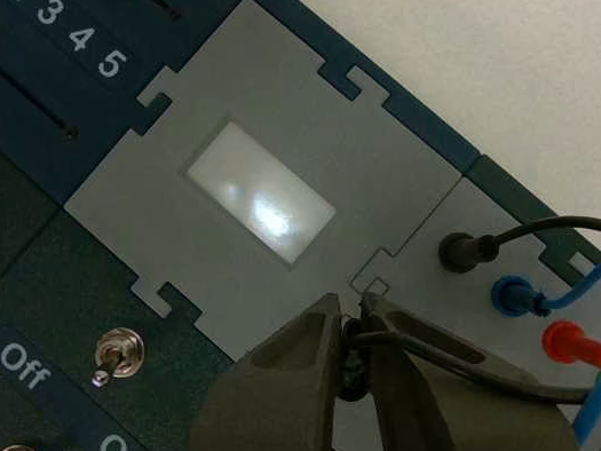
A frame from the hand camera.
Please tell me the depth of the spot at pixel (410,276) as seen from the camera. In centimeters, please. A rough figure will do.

16 cm

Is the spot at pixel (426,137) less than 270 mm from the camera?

Yes

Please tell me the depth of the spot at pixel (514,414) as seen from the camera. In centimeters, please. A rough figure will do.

7 cm

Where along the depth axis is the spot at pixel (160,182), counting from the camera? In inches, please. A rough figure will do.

7 in

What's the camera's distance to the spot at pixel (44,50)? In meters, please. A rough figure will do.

0.18 m

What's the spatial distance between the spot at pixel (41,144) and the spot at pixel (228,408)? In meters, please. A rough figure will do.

0.14 m

